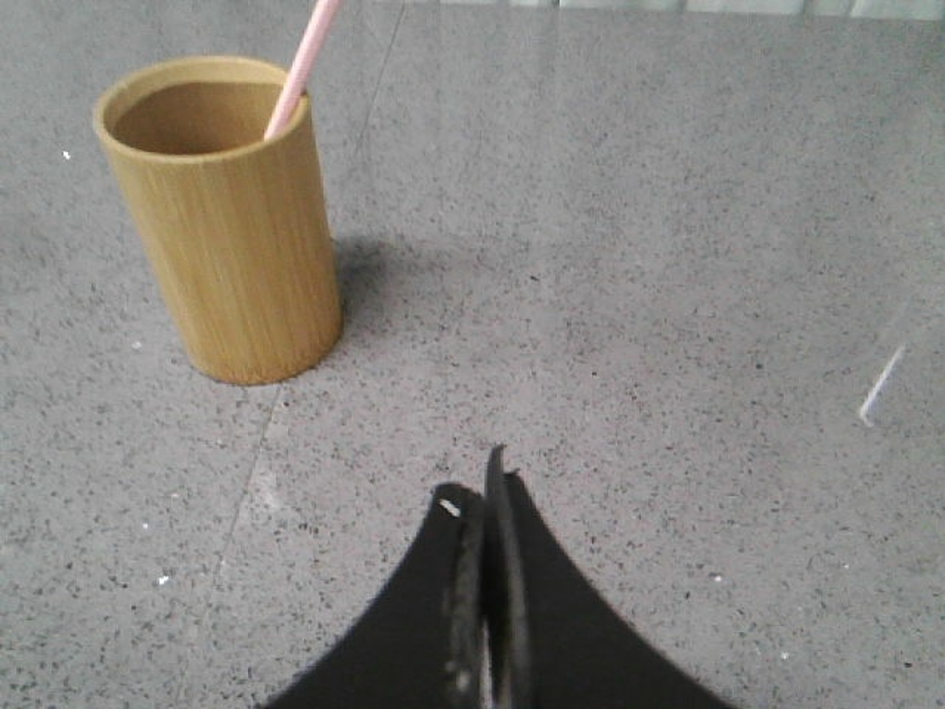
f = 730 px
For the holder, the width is 7.9 centimetres.
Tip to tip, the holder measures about 15.0 centimetres.
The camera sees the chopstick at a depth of 29.0 centimetres.
